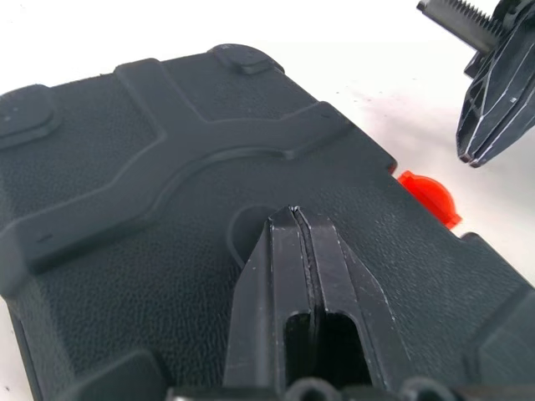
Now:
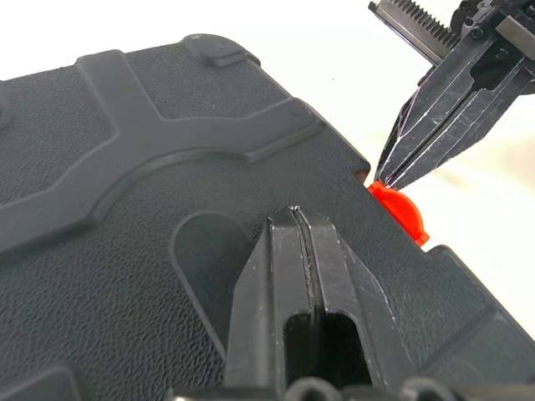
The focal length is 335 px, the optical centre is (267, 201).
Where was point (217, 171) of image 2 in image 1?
[262, 166]
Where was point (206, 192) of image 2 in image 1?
[254, 185]
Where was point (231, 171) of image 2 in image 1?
[274, 166]
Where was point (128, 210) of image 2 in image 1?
[185, 203]
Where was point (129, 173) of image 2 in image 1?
[181, 169]
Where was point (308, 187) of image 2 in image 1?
[347, 179]
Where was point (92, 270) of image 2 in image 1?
[160, 257]
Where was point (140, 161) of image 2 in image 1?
[190, 158]
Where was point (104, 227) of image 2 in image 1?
[165, 218]
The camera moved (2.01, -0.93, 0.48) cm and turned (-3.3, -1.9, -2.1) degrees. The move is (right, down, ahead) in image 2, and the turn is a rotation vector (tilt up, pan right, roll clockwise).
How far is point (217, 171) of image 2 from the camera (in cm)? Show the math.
Match in image 1: (262, 166)
Lens distortion: small
Without the rotation = (262, 166) rotated by (3.3, 1.9, 2.1) degrees = (275, 146)
Parallax in x = 275 - 217 = 58 px
Pixels from centre = 275 - 267 = 8 px
Depth = (focal length · move right - pixels from centre · move ahead) / parallax = (335 · 2.01 - 8 · 0.48) / 58 = (673.35 - 3.84) / 58 = 669.51 / 58 = 11.5 cm
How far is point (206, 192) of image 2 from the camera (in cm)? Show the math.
Match in image 1: (254, 185)
Lens distortion: small
Without the rotation = (254, 185) rotated by (3.3, 1.9, 2.1) degrees = (266, 165)
Parallax in x = 266 - 206 = 60 px
Pixels from centre = 266 - 267 = -1 px
Depth = (focal length · move right - pixels from centre · move ahead) / parallax = (335 · 2.01 - (-1) · 0.48) / 60 = (673.35 - (-0.48)) / 60 = 673.83 / 60 = 11.2 cm
